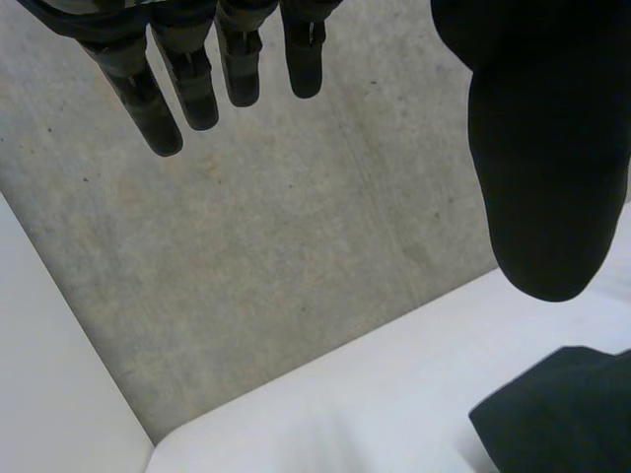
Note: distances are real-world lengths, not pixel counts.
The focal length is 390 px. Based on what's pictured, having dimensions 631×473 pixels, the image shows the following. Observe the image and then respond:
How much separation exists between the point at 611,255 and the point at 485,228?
0.22 m

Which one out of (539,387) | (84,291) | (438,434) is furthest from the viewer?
(84,291)

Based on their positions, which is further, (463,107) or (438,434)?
(463,107)

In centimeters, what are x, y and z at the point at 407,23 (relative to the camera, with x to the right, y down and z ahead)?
(16.3, -38.7, 68.6)

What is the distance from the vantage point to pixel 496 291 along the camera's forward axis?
27.80 inches

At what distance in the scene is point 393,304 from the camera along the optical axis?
75.3 cm

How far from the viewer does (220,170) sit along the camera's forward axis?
67.1cm

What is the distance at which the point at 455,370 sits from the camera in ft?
1.88

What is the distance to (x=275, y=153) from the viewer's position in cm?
68.1

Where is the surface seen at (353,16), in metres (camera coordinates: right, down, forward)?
(0.064, -0.390, 0.670)

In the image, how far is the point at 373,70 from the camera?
0.69m

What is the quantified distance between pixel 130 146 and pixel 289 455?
545 millimetres

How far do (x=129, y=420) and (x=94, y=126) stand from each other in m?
0.50

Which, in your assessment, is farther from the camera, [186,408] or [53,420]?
[186,408]

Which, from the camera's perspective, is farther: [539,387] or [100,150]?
[100,150]

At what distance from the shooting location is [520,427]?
31.4cm

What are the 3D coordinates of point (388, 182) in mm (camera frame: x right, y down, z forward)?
(135, -106, 720)

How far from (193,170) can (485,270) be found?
0.59 metres

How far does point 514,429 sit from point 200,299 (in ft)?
1.75

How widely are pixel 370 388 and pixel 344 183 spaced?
0.35 m

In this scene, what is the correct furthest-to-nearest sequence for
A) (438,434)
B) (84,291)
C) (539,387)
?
(84,291), (438,434), (539,387)

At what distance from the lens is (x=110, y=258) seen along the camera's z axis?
663 millimetres

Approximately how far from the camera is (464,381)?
1.796ft
